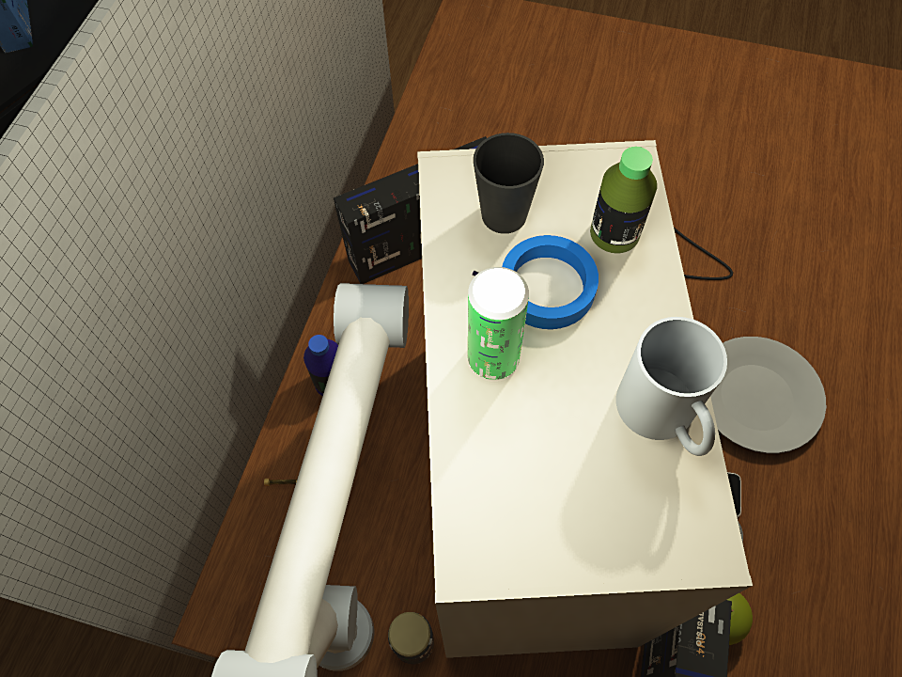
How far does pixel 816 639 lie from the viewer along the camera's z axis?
1143 mm

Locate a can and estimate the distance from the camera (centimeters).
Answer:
(496, 322), 67.3 centimeters

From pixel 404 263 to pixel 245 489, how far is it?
1.596 ft

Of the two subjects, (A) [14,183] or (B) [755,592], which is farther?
(B) [755,592]

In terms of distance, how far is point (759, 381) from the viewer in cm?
132.8

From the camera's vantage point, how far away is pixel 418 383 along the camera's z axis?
4.394ft

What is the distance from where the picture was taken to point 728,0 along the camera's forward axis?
113.52 inches

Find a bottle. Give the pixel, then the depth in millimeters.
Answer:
(624,201), 775 millimeters

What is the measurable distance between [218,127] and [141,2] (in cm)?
28.5

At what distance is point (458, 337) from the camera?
0.808m

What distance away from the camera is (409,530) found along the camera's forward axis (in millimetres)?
1224

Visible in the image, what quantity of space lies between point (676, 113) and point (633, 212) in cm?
92.9

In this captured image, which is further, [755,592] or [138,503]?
[138,503]

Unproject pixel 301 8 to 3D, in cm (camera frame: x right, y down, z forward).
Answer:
(-28.0, -61.5, 146.2)

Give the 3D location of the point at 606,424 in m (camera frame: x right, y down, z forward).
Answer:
(0.151, 0.084, 0.762)

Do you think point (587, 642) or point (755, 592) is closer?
point (587, 642)

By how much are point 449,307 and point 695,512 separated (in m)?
0.315

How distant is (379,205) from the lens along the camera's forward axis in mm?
1275

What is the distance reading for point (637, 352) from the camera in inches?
26.74
